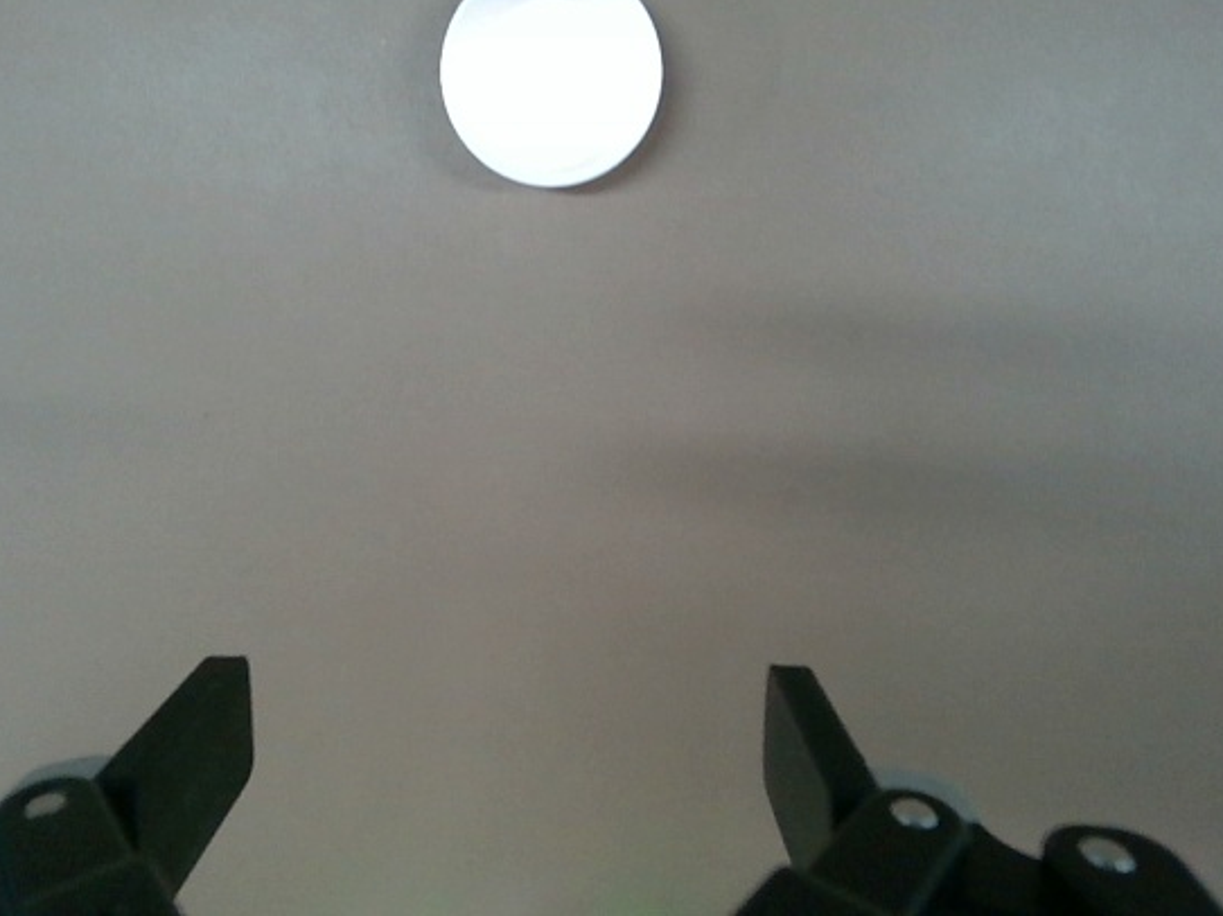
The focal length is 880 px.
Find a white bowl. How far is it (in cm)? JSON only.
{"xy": [549, 48], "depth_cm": 49.6}
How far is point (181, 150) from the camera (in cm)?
52.5
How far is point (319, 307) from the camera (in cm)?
53.9
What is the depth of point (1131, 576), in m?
0.549
